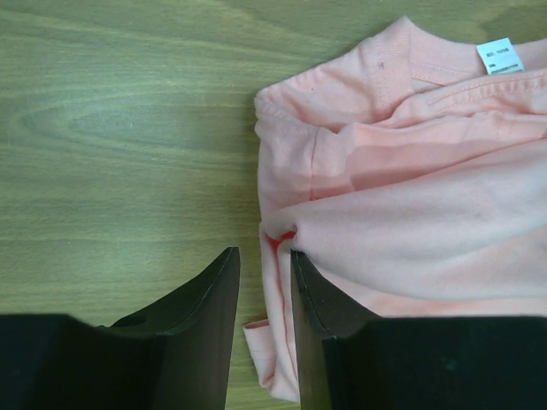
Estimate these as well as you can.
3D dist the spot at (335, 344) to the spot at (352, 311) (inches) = 1.5
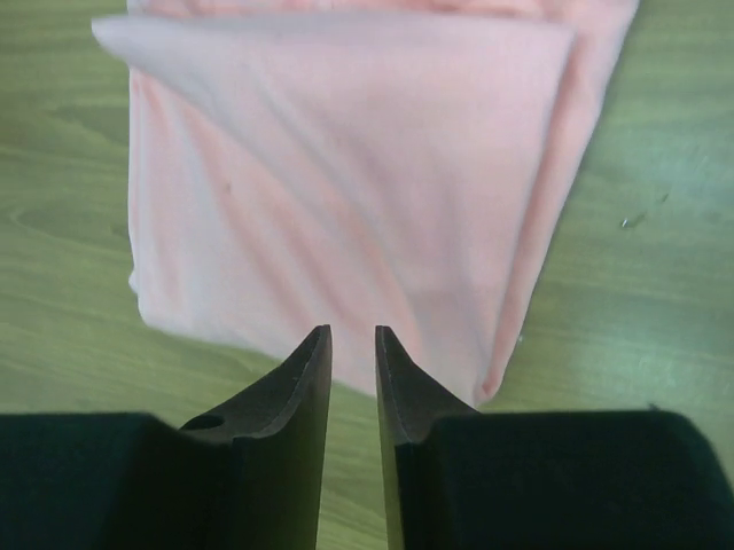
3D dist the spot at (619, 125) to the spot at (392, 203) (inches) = 4.1
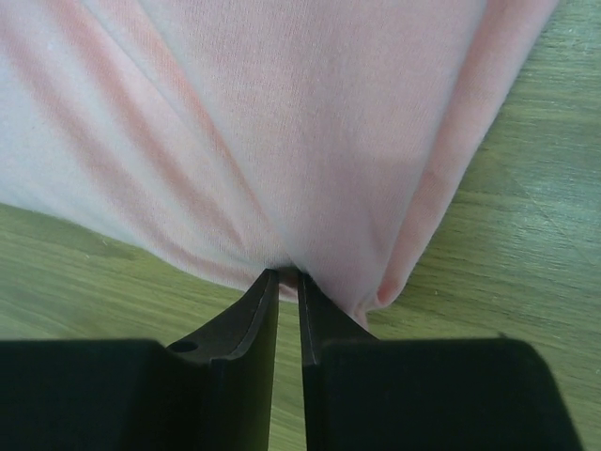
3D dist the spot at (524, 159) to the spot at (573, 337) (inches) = 2.6
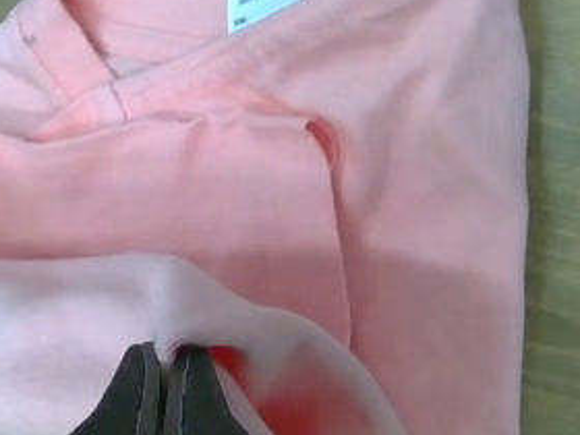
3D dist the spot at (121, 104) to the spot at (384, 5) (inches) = 3.6
